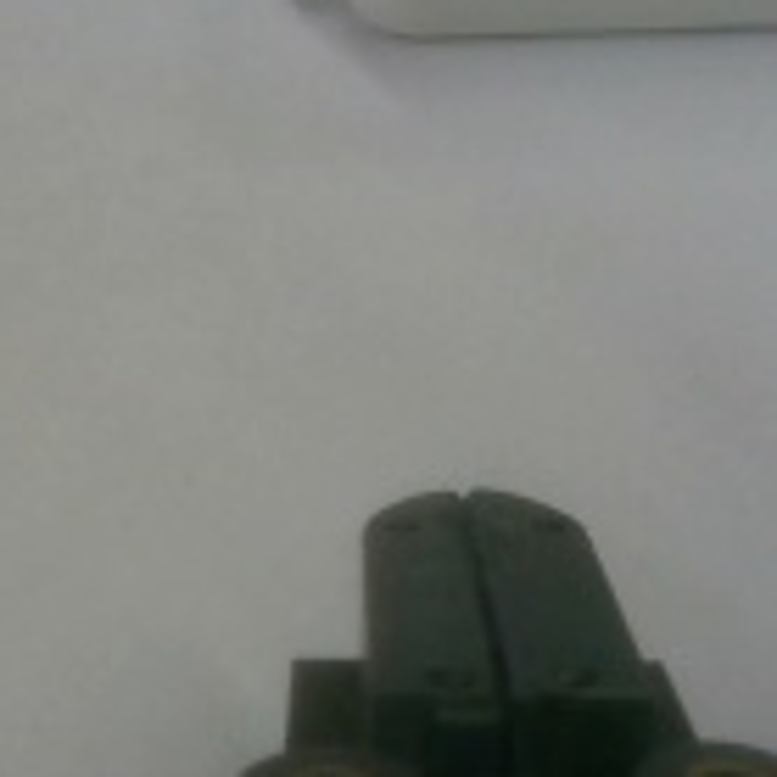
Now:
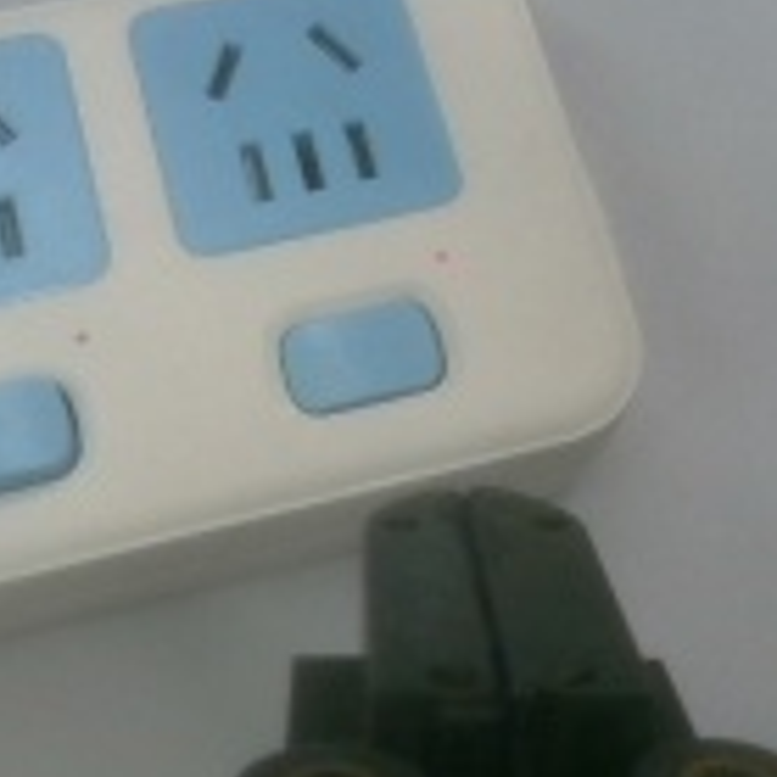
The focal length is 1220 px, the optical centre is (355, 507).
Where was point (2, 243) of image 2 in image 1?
out of view
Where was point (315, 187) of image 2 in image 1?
out of view
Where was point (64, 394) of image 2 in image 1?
out of view
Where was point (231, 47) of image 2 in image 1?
out of view
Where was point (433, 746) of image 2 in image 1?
on the gripper
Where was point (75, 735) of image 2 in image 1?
out of view
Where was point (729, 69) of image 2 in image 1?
out of view
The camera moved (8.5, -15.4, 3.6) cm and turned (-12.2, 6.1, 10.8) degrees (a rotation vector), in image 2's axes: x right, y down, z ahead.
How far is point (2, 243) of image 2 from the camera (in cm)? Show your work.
In image 1: out of view, so can't triangulate
Depth by eye ≈ 13.9 cm
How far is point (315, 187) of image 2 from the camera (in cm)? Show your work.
In image 1: out of view, so can't triangulate
Depth by eye ≈ 14.3 cm
